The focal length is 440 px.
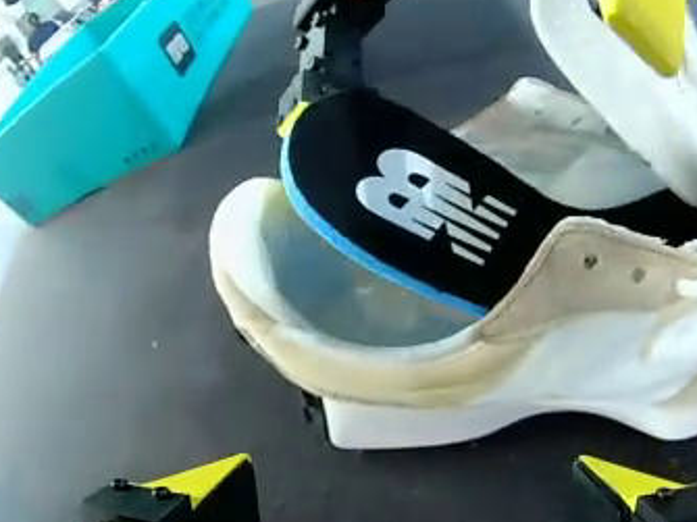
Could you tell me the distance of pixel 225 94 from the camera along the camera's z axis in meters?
0.45

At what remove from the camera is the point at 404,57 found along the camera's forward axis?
0.37 m

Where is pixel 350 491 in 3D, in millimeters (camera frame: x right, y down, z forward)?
(-2, 106, 185)

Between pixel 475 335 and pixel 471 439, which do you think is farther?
pixel 471 439

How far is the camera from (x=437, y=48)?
1.184 feet

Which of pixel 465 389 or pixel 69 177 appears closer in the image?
pixel 465 389

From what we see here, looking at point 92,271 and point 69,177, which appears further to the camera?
point 69,177

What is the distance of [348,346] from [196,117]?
402 millimetres

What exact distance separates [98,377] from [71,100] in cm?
26.2

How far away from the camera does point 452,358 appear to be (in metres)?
0.12

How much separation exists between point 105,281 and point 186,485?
0.33m

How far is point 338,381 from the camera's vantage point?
13.1cm

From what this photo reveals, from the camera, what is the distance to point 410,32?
393 millimetres

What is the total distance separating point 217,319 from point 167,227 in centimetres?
12.1

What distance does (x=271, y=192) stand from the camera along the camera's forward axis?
0.14 m

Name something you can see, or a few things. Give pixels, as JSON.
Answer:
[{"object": "tongue", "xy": [637, 69]}]

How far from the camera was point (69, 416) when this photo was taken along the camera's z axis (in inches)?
11.09

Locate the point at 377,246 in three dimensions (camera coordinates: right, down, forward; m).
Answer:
(0.007, -0.003, 0.105)
